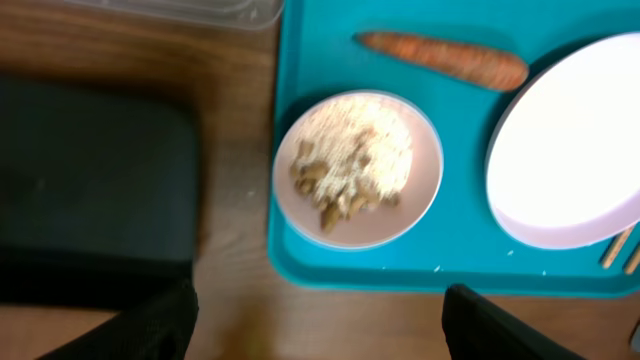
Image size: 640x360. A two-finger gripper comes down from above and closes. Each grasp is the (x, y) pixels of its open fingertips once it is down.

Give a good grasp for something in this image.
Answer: [[427, 85], [451, 23]]

